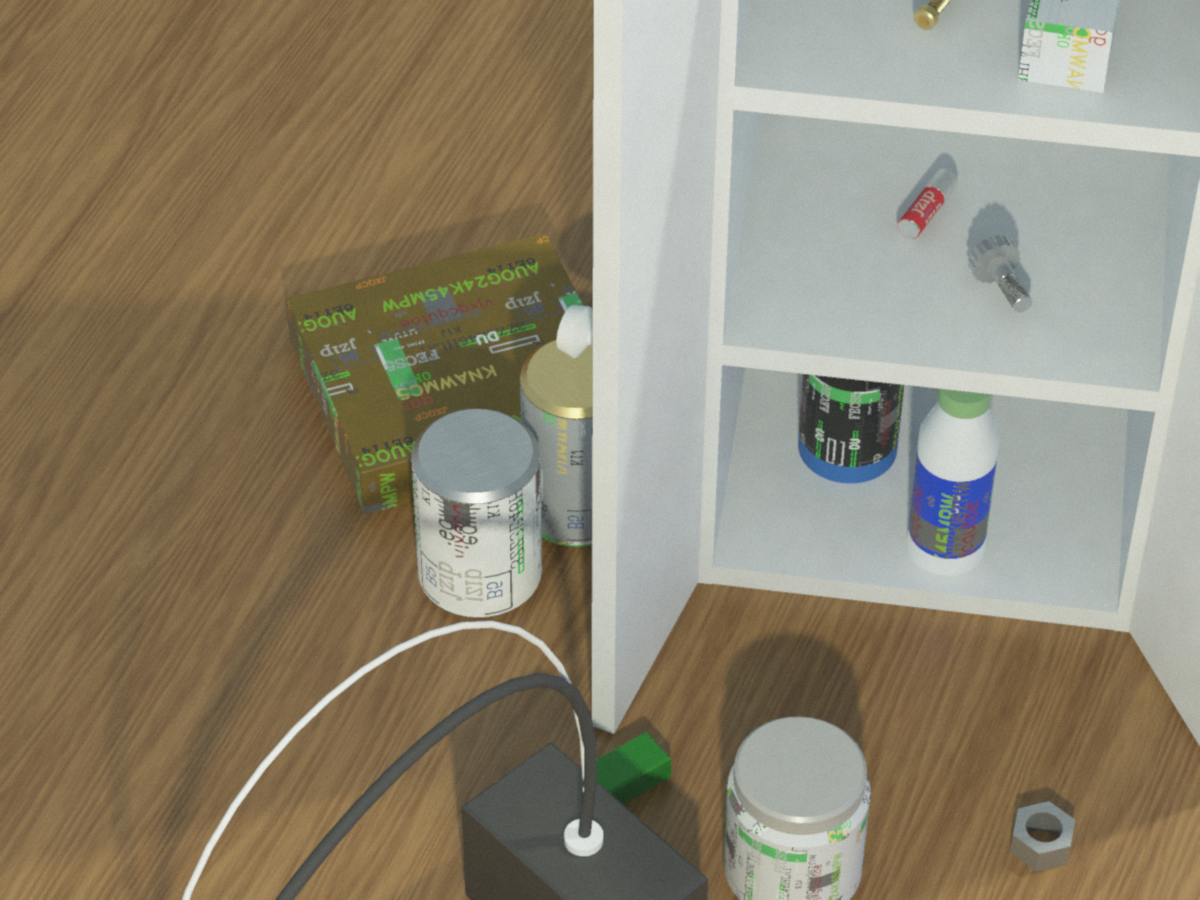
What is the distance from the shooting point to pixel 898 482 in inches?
77.51

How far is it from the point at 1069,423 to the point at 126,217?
0.639 metres

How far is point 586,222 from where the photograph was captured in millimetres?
2147

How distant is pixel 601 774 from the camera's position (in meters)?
1.812

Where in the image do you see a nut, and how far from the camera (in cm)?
[1044,822], 180.6 cm

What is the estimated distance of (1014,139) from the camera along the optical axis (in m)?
1.900

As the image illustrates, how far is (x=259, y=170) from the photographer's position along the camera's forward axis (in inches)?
85.85

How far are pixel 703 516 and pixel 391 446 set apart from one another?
203 mm

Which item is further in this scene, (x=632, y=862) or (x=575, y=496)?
(x=575, y=496)

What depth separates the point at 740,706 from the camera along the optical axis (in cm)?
187.1

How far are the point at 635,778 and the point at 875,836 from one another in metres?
0.138

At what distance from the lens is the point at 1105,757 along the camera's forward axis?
6.058 feet

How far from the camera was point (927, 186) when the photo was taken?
1854 mm

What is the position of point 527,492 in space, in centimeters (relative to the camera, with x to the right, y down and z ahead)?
(-4.2, 2.4, 185.1)

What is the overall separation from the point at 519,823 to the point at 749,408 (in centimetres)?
39.9

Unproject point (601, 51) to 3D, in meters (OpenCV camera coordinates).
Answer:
(0.001, -0.183, 1.484)

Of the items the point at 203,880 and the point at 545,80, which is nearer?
the point at 203,880

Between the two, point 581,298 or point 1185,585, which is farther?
point 581,298

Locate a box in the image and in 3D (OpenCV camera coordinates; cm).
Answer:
(424, 351), at (-10.9, -6.1, 201.1)
